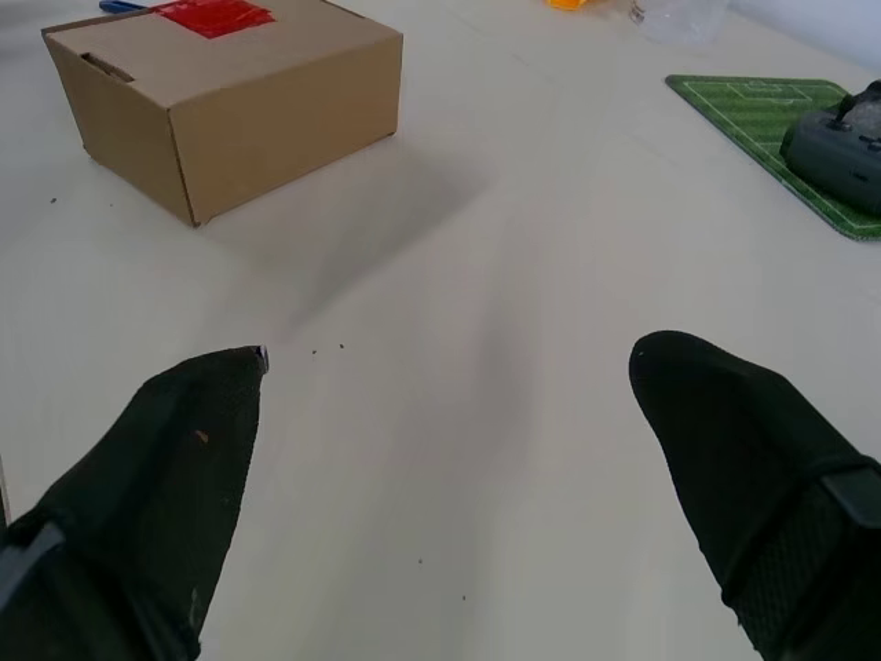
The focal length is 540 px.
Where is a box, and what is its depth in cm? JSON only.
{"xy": [219, 97], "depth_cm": 24.0}
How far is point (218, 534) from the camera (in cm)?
7.4
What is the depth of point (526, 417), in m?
0.214
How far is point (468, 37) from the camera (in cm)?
51.6
